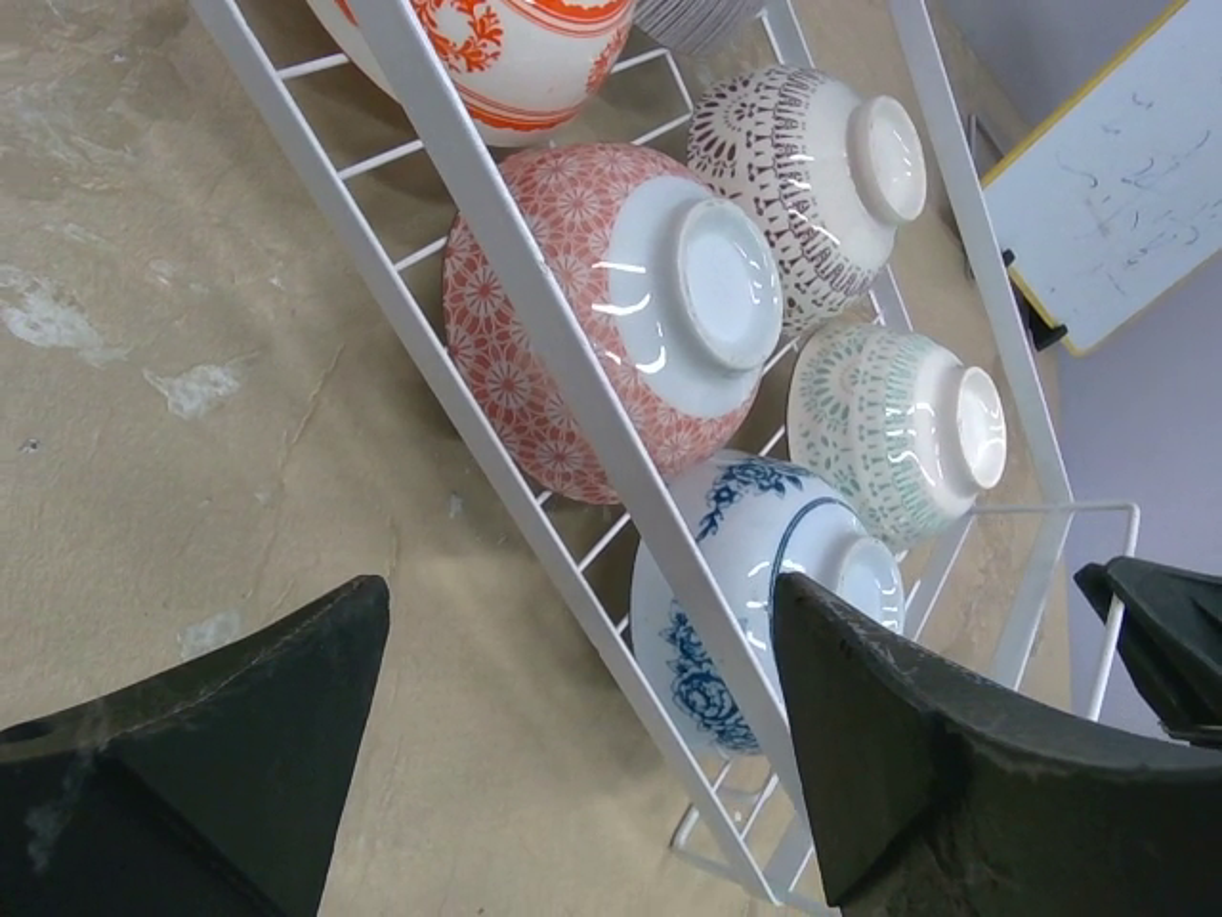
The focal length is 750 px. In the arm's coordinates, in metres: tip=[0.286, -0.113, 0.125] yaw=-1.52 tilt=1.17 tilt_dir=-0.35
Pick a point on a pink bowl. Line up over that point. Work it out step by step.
Pink bowl: pixel (663, 268)
Going straight down, the gripper lands at: (342, 592)
Offset right in the image ~ 0.035 m
Offset up in the image ~ 0.083 m
Image right, in the arm's axes = (cos(yaw), sin(yaw)) = (cos(-1.52), sin(-1.52)) = (0.051, -0.999)
Image up, in the arm's axes = (-sin(yaw), cos(yaw)) = (0.999, 0.051)
Move = offset right * image right + offset up * image up = 0.035 * (0.051, -0.999) + 0.083 * (0.999, 0.051) = (0.085, -0.031) m
Goal = tip + move = (0.286, -0.113) + (0.085, -0.031) = (0.371, -0.144) m
Distance to move = sqrt(0.085**2 + (-0.031)**2) = 0.090 m
Lined up already (within 0.02 m)? 0.090 >= 0.02, so no
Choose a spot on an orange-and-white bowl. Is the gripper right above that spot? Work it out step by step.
Orange-and-white bowl: pixel (524, 58)
Going straight down, the gripper lands at: (342, 592)
Offset right in the image ~ 0.002 m
Offset up in the image ~ 0.137 m
Image right, in the arm's axes = (cos(yaw), sin(yaw)) = (cos(-1.52), sin(-1.52)) = (0.051, -0.999)
Image up, in the arm's axes = (-sin(yaw), cos(yaw)) = (0.999, 0.051)
Move = offset right * image right + offset up * image up = 0.002 * (0.051, -0.999) + 0.137 * (0.999, 0.051) = (0.137, 0.005) m
Goal = tip + move = (0.286, -0.113) + (0.137, 0.005) = (0.423, -0.108) m
Distance to move = sqrt(0.137**2 + 0.005**2) = 0.137 m
Lined up (within 0.02 m)? 0.137 >= 0.02, so no
